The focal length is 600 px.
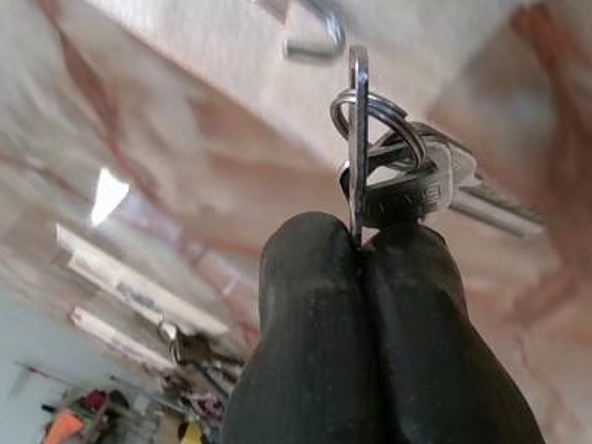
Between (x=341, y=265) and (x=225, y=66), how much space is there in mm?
67

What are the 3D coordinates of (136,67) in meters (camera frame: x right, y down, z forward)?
(-0.041, -0.040, 0.157)

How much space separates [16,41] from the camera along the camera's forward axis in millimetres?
184

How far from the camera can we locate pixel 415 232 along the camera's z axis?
0.10 metres

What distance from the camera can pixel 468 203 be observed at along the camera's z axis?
124 mm

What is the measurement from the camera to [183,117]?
6.53 inches

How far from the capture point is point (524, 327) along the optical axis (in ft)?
0.54

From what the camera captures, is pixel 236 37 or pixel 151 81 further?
pixel 151 81

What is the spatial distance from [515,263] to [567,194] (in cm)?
3.0

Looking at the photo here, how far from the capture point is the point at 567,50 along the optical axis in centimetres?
8.9

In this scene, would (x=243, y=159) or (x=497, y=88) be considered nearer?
(x=497, y=88)

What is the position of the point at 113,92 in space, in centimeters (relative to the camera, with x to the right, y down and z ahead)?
(-5.4, -3.8, 17.8)

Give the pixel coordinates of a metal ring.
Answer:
(417, 145)

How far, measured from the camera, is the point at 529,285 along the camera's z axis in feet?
0.48

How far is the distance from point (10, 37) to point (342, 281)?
0.510 feet

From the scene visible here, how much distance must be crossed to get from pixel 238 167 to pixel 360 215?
0.261ft

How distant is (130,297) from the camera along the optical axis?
1.297 feet

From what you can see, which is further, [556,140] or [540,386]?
[540,386]
